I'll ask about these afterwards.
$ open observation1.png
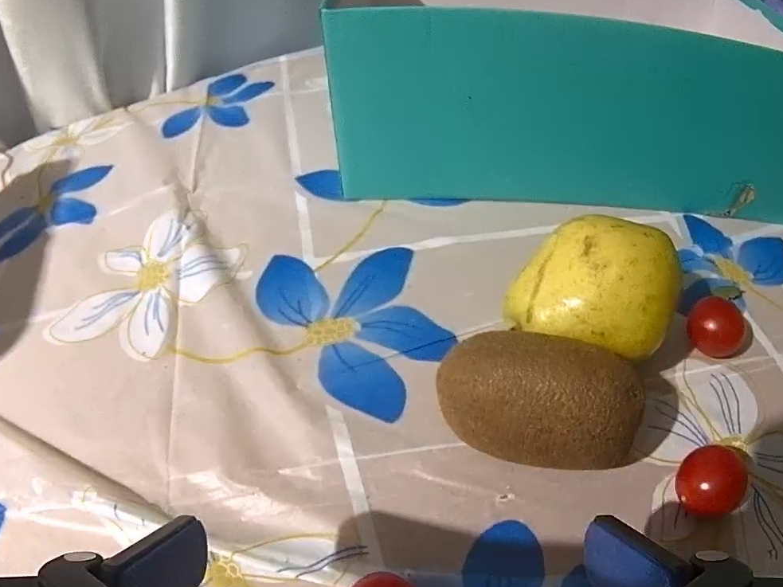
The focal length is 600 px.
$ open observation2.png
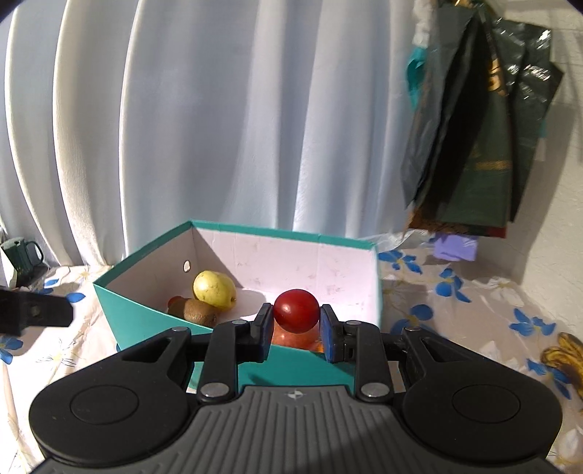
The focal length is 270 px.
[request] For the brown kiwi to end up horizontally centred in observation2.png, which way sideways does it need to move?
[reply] Right
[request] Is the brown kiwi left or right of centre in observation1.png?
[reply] Right
